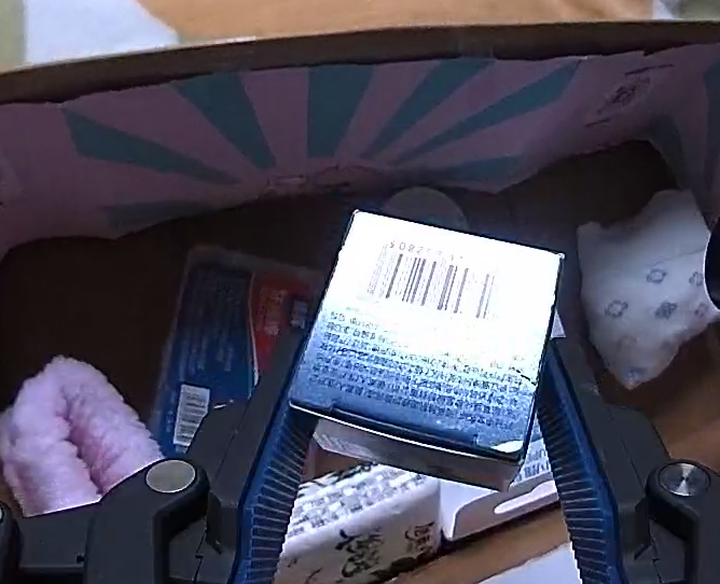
Q1. Let me know the depth of the spot at [645, 55].
1: 41.7 centimetres
2: 83.5 centimetres
3: 20.8 centimetres
4: 167.2 centimetres
A1. 3

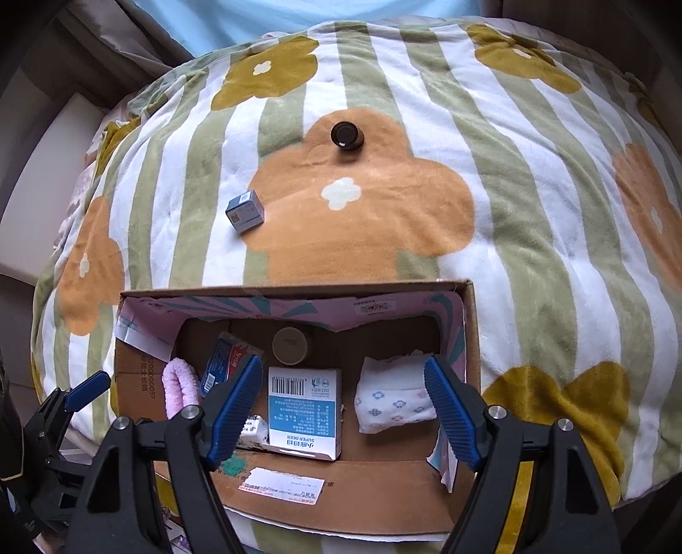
Q2. Let me know the depth of the spot at [293, 430].
1: 13.2 centimetres
2: 20.7 centimetres
A2. 2

